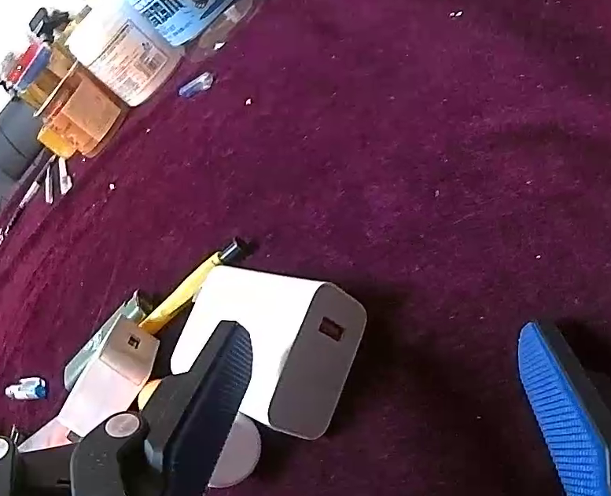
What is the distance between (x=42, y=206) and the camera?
0.538 metres

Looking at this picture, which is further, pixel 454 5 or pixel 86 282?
pixel 86 282

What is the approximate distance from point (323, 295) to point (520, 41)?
12.8 cm

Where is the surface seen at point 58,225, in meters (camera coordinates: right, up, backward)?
(-0.249, 0.016, -0.441)

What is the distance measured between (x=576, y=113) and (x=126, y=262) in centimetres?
25.9

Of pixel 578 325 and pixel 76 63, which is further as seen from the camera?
pixel 76 63

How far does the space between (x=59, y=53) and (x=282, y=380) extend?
0.443 m

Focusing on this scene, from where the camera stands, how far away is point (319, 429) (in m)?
0.137

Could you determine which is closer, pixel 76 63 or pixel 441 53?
pixel 441 53

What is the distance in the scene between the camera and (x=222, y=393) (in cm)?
10.0

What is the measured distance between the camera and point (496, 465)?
0.105 metres

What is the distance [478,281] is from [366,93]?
0.391ft

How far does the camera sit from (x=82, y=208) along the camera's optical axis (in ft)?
1.346

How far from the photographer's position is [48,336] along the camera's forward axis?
1.075 feet

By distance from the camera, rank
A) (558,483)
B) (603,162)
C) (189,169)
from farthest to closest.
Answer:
(189,169)
(603,162)
(558,483)

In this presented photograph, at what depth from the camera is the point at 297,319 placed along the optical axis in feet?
0.442

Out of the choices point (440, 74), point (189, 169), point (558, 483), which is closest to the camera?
point (558, 483)

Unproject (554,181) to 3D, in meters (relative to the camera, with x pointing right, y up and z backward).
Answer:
(0.074, 0.019, -0.131)

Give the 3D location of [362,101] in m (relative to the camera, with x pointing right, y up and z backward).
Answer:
(0.025, 0.067, -0.216)

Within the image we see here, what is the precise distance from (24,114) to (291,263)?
162.5cm

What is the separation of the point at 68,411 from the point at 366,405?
13.3 cm

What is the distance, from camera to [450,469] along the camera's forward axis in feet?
0.366

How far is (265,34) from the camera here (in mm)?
334
